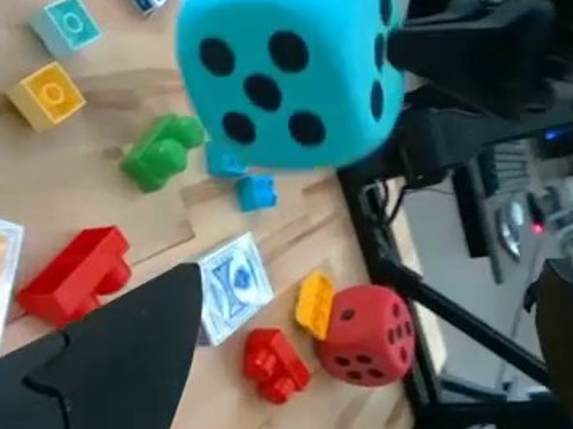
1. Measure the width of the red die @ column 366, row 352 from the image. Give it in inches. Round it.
4
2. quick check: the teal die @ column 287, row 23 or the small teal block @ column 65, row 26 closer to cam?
teal die
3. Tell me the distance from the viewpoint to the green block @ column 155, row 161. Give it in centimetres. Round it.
38
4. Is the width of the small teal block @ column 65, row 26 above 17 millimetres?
Yep
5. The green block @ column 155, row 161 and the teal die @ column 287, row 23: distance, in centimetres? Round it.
23
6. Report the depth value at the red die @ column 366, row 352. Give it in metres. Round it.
0.52
